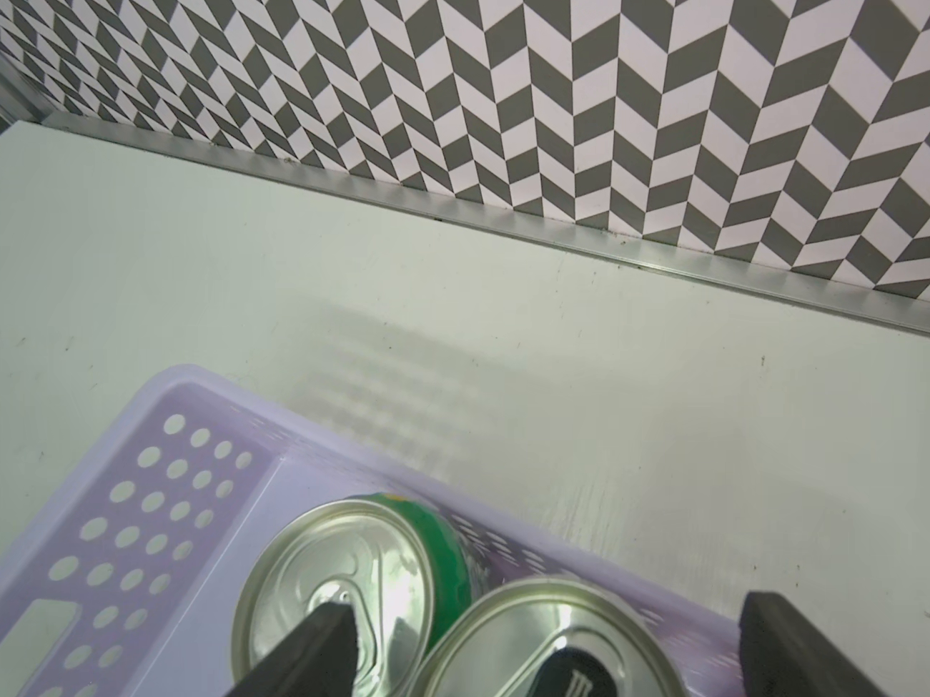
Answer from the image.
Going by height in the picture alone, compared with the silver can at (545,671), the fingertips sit higher.
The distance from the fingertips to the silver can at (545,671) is 1 cm.
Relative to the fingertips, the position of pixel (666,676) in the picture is lower.
